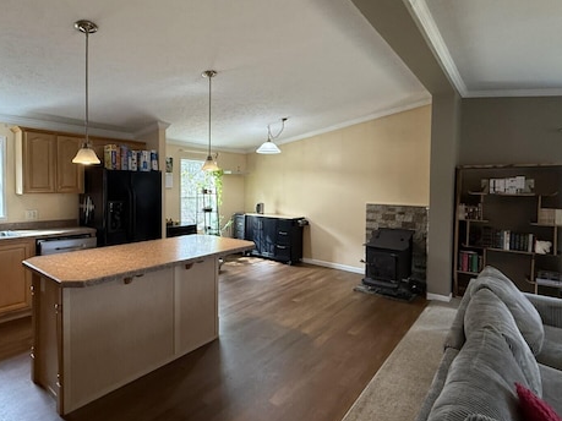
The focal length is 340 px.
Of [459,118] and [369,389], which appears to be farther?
[459,118]

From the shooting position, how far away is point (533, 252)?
4241mm

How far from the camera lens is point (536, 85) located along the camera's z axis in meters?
4.13

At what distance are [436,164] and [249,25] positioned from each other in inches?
123

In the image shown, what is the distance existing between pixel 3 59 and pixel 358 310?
13.8 ft

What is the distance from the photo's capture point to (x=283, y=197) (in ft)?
22.2

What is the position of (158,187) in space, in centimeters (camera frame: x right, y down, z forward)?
(-169, -32, 445)

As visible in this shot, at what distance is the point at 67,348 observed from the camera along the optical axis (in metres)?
2.05

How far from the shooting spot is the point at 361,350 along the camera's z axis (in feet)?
10.5

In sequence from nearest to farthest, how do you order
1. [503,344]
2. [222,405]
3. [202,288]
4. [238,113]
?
1. [503,344]
2. [222,405]
3. [202,288]
4. [238,113]

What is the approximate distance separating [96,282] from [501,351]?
206 centimetres

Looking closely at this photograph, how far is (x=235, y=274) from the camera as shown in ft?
17.7

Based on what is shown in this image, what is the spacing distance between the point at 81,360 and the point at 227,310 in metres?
1.89

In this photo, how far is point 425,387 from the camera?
2.65 metres

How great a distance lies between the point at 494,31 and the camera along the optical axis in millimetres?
2770

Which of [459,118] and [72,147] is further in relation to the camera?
[459,118]

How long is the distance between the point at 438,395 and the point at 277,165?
5651 mm

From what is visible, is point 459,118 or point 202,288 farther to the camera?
point 459,118

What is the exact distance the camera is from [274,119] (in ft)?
17.0

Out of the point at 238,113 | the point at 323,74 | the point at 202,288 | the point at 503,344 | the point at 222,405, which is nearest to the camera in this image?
the point at 503,344

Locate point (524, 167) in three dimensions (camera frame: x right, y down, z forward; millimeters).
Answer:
(2807, -527, 4293)

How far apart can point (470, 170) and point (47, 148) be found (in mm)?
5335

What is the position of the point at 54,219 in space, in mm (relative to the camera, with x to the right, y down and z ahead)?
(-2895, 114, 4020)
